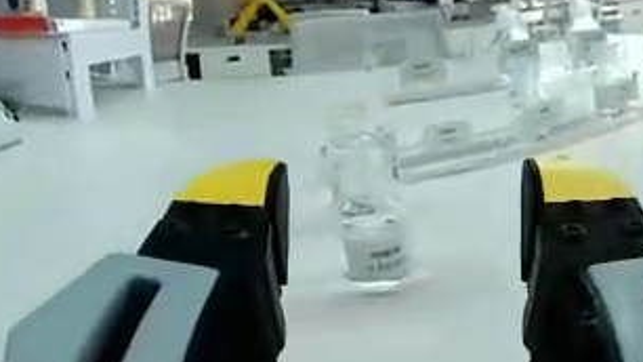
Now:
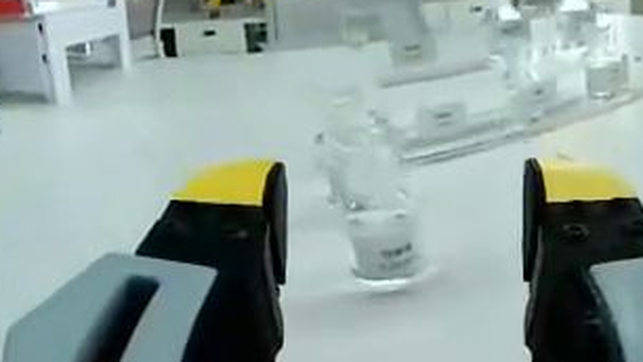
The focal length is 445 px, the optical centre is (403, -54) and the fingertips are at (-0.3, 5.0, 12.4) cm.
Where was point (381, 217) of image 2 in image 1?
[373, 222]
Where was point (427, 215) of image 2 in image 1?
[421, 223]
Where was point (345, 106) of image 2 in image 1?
[347, 117]
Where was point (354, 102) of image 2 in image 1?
[357, 114]
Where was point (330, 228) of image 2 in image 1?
[331, 233]
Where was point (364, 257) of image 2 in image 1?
[355, 259]
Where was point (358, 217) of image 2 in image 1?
[352, 222]
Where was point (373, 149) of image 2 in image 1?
[364, 151]
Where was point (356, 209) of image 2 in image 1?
[350, 213]
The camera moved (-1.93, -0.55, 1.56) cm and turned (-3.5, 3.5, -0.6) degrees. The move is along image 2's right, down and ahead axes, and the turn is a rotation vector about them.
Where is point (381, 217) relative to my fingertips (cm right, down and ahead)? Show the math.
Same point in image 1: (373, 222)
Lens distortion: significant, but it mostly cancels in the depth
Without the rotation = (373, 222) rotated by (3.5, -3.5, 0.6) degrees = (344, 187)
Shift in x = 344 - 381 = -37 px
Pixels from centre = 344 - 403 = -59 px
Depth = (focal length × move right - pixels from centre × move ahead) / shift = (445 × (-1.93) - (-59) × 1.56) / (-37) = (-858.85 - (-92.04)) / (-37) = -766.81 / (-37) = 20.7 cm
Right of the camera ≈ -1.2 cm
Down from the camera ≈ 14.5 cm
From the fingertips = (right, down, depth) - fingertips = (-1.2, 14.5, 20.7) - (-0.3, 5.0, 12.4) = (-0.9, 9.5, 8.3) cm
Between the fingers? no
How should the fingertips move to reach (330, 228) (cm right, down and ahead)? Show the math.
Same point in image 1: (331, 233)
Lens distortion: too large to triangulate
Depth ≈ 26.4 cm
Right of the camera ≈ -5.1 cm
Down from the camera ≈ 19.7 cm
From the fingertips = (right, down, depth) - fingertips = (-5.1, 19.7, 26.4) - (-0.3, 5.0, 12.4) = (-4.8, 14.7, 14.0) cm
Between the fingers? no
